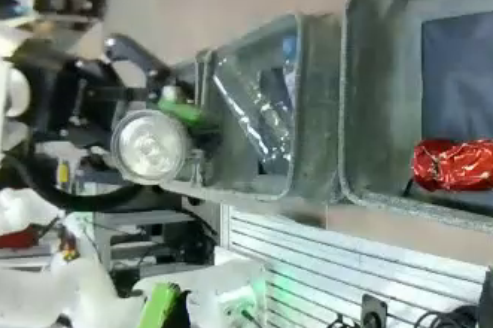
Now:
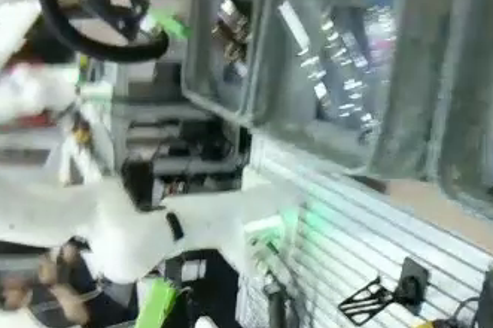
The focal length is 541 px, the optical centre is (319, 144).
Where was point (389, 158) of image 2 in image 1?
[307, 181]
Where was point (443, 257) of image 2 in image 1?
[397, 286]
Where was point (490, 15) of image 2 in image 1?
[375, 41]
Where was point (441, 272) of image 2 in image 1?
[397, 301]
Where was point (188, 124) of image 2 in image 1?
[169, 228]
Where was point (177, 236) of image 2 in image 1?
hidden
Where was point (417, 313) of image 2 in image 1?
out of view
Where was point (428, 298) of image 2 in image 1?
out of view
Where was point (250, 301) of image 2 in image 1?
out of view
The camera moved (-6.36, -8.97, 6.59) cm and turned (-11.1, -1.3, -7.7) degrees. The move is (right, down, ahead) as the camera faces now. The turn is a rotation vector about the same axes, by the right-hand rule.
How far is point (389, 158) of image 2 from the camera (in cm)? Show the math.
In image 1: (307, 181)
Lens distortion: small
Without the rotation = (307, 181) rotated by (11.1, 1.3, 7.7) degrees = (321, 75)
Shift in y = 75 - 158 = -83 px
Pixels from centre = 75 - 144 = -69 px
Depth = (focal length * move down - pixels from centre * move ahead) / shift = (541 * (-8.97) - (-69) * 6.59) / (-83) = (-4852.77 - (-454.71)) / (-83) = -4398.06 / (-83) = 53.0 cm
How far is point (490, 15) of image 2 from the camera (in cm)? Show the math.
In image 1: (375, 41)
Lens distortion: too large to triangulate
Depth by eye ≈ 47.3 cm
